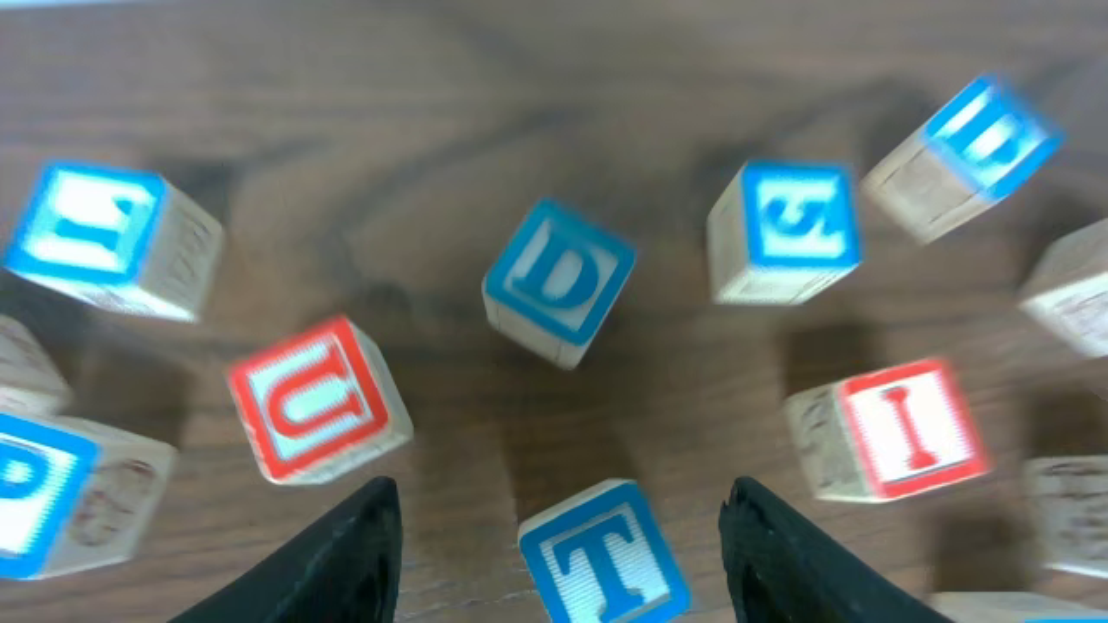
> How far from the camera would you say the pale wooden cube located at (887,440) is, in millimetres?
131 millimetres
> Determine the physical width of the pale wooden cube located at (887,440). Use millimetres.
29 millimetres
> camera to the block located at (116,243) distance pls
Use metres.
0.136 metres
